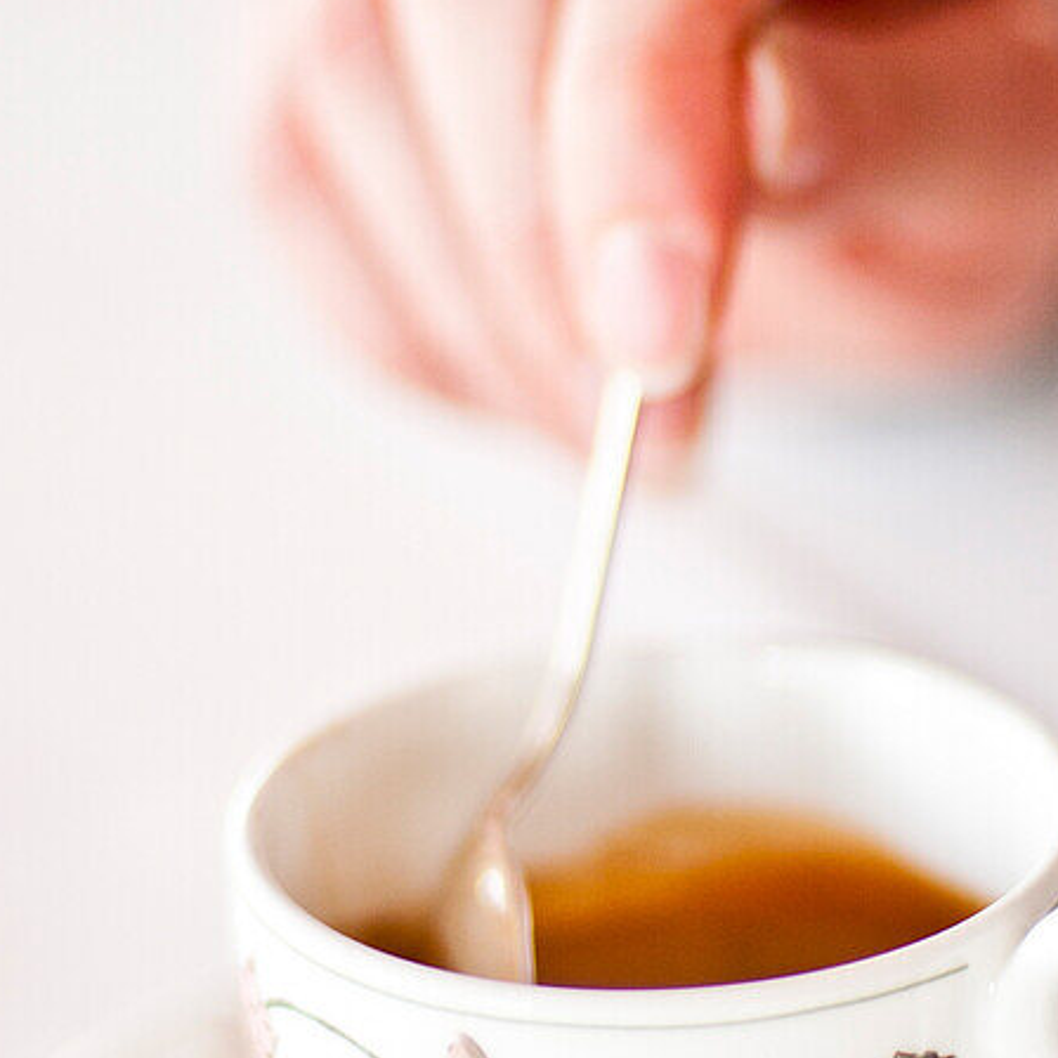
Work out how far the spoon seen at <485, 853> is from the camera's viewpoint. About 0.350 m.
